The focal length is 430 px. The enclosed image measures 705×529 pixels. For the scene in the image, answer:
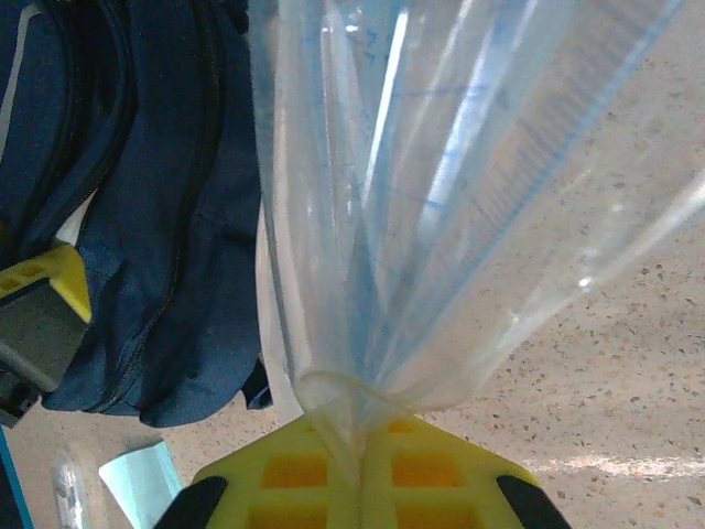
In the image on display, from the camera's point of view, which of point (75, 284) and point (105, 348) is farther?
point (105, 348)

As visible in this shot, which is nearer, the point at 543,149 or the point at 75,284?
the point at 543,149

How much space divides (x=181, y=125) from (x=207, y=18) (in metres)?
0.053

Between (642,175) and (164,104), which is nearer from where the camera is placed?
(642,175)

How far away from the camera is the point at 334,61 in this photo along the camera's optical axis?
0.181 meters

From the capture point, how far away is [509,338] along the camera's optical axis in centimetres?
19.8

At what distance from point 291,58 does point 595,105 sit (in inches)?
4.89

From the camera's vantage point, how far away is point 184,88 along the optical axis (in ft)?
0.709

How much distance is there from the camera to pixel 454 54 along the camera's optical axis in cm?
17.9

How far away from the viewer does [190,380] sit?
24.5cm

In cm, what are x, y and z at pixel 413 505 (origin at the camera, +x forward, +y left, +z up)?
(5.8, -0.8, -3.2)

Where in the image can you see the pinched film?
(441, 187)

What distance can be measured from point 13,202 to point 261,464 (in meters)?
0.256

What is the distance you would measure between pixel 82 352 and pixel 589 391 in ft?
0.922

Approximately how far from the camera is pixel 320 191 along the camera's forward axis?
0.592 feet

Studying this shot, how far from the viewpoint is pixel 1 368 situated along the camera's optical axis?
19.0 centimetres

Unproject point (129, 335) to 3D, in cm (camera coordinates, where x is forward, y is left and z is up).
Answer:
(25.7, 13.5, -4.0)

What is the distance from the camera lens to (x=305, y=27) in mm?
181
